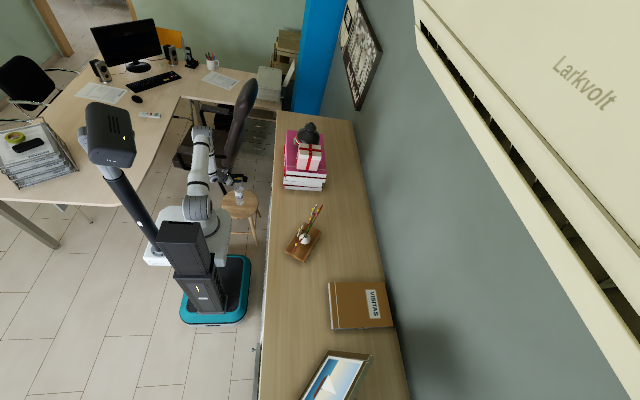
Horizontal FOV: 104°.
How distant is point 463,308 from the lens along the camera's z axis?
1.827 ft

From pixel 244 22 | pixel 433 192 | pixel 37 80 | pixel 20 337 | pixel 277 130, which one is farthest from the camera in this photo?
pixel 244 22

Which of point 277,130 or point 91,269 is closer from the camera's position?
point 277,130

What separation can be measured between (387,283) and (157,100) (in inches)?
92.03

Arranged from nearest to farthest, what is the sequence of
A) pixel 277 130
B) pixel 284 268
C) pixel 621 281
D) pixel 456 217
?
pixel 621 281, pixel 456 217, pixel 284 268, pixel 277 130

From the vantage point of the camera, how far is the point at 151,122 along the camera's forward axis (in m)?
1.97

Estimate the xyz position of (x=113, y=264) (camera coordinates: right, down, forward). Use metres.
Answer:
(-1.649, 0.515, 2.000)

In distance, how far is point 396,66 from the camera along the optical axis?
3.134ft

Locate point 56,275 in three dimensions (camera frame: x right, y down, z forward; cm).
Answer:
(-197.2, 56.5, 187.5)

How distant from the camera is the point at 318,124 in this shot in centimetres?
134.4

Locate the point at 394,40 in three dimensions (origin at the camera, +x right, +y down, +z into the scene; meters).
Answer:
(0.294, -0.629, 0.988)

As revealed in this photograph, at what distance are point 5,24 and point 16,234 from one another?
7.632 ft

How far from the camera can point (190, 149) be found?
1.93m

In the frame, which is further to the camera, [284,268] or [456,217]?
[284,268]

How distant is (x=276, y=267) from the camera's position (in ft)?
2.77

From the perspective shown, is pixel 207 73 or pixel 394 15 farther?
pixel 207 73

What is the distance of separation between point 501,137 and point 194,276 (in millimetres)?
1239

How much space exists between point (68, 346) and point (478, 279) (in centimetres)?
243.7

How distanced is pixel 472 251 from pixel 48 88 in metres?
3.34

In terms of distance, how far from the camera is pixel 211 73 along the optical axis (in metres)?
2.52

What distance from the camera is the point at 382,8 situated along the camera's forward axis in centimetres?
113.0

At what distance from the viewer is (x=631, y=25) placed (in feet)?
0.57

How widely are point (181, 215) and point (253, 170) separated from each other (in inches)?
64.57
